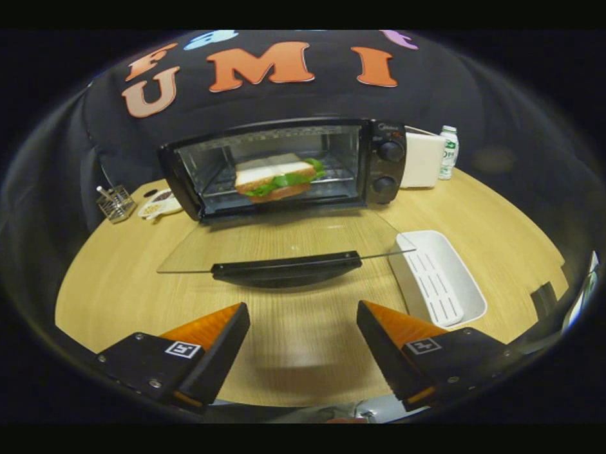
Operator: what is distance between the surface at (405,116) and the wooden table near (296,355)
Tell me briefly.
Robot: 36.9 in or so.
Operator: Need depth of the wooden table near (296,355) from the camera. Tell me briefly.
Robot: 6.8 in or so.
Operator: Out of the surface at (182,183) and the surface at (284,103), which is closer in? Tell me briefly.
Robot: The surface at (182,183), it seems.
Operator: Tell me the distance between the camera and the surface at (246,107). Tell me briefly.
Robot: Looks like 25.3 in.
